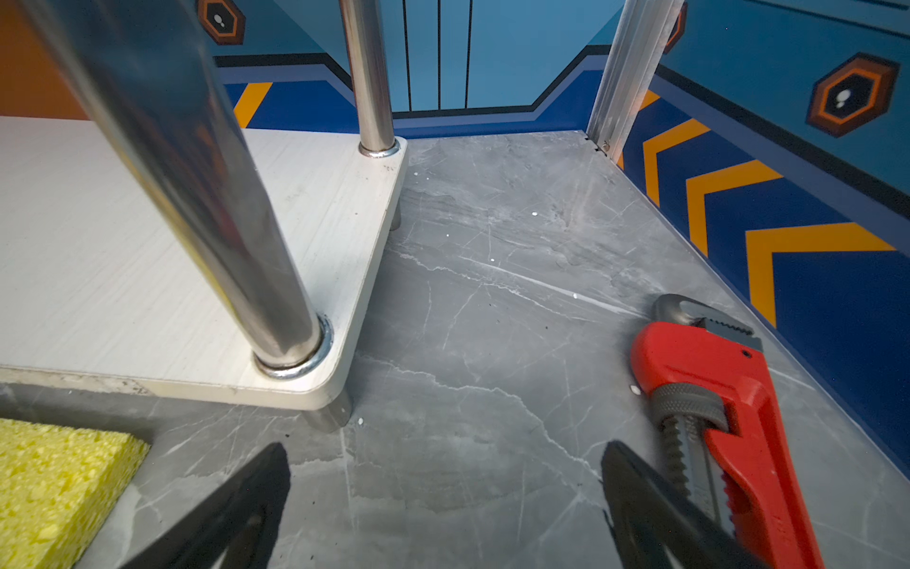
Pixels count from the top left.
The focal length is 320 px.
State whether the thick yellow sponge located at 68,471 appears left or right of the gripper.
Hmm, left.
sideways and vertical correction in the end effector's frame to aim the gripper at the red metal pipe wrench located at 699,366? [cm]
Move 13.9 centimeters right and 3.1 centimeters down.
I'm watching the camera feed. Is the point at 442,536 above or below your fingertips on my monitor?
In the shot, the point at 442,536 is below the fingertips.
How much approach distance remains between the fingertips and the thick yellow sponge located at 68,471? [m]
About 0.029 meters.
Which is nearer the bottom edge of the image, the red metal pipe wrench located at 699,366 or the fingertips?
The fingertips are nearer the bottom of the image than the red metal pipe wrench located at 699,366.
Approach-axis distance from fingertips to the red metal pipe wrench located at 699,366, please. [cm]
Around 7.5 centimeters to go.
